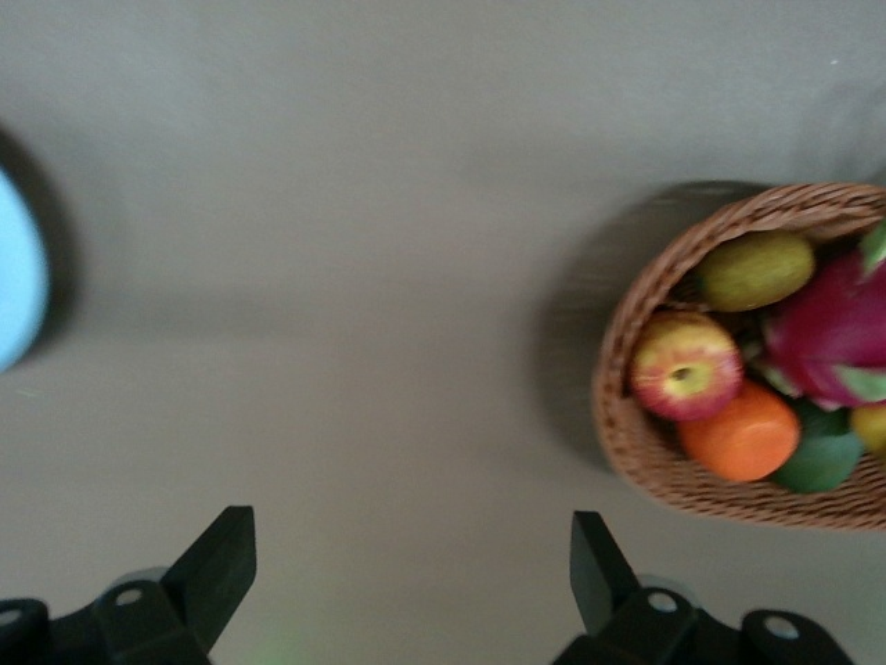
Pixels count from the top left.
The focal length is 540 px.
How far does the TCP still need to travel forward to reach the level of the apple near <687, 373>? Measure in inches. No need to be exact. roughly 7 inches
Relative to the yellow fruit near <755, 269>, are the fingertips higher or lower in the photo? lower
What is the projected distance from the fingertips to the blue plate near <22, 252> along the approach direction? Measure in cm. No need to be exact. roughly 18 centimetres
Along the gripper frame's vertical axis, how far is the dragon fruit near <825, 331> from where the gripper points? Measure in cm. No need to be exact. 5 centimetres up
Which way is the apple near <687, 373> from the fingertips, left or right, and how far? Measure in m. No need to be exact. 0.16 metres to the right
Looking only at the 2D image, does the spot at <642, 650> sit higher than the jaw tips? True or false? false
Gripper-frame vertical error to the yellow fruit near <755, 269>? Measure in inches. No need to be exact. 4 inches up
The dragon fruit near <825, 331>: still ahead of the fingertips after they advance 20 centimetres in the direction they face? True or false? false
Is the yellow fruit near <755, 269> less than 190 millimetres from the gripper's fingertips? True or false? false
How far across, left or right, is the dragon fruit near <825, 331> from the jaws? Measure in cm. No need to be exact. 24 centimetres to the right
